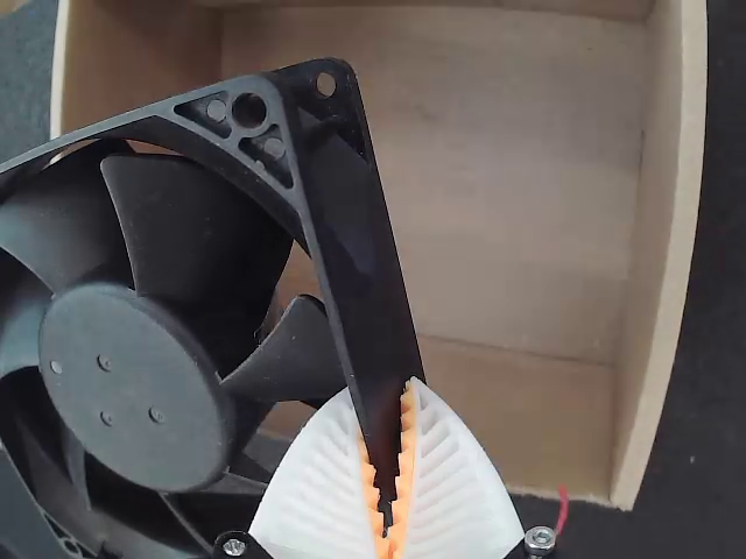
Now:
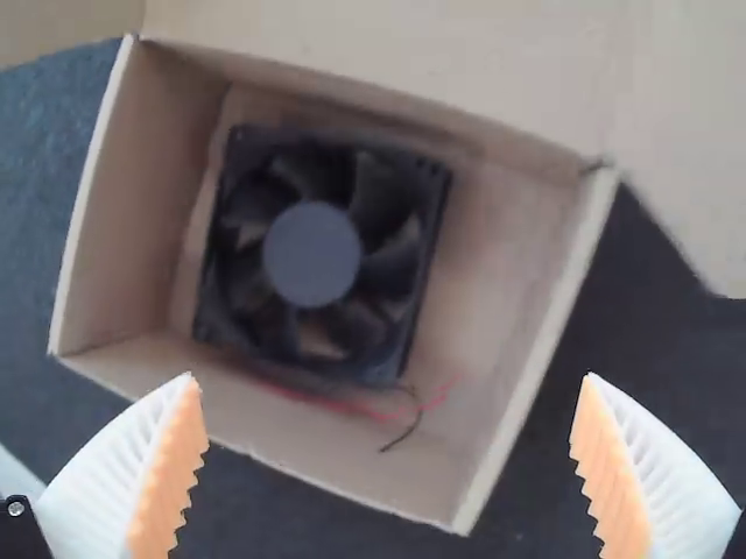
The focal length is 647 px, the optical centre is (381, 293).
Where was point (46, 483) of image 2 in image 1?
hidden
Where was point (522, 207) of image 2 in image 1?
[606, 61]
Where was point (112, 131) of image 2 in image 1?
[77, 97]
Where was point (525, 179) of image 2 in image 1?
[599, 28]
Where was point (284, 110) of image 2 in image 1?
[297, 19]
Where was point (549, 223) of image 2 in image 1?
[643, 73]
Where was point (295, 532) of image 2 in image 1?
hidden
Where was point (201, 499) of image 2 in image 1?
hidden
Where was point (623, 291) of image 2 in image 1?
out of view
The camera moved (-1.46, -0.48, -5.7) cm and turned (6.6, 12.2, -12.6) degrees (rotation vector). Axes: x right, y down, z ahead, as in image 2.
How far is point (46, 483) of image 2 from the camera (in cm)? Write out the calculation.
Match in image 1: hidden, so can't triangulate
Estimated depth: about 33.3 cm
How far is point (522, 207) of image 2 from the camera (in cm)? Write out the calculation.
Match in image 1: (606, 61)
Lens distortion: too large to triangulate
Estimated depth: about 26.8 cm
